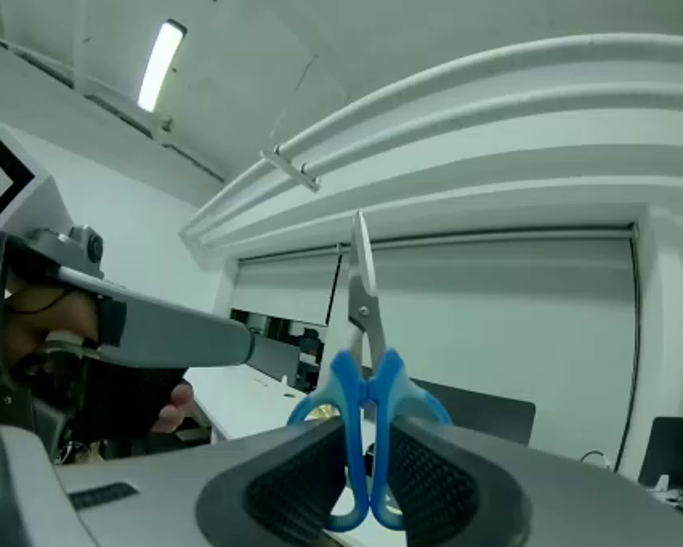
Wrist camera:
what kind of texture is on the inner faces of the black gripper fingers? a fine mesh or grid texture
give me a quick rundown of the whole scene A gripper at the bottom of the frame is holding a pair of scissors upright in a white room. Behind it are a white table, dark monitors and large window blinds, with pipes running along the wall above. On the left, a hand is gripping another handheld device.
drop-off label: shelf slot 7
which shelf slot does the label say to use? The label says shelf slot 7.
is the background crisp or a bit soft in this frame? a bit soft
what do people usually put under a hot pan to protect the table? a trivet
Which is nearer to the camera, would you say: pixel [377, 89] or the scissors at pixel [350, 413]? The scissors at pixel [350, 413].
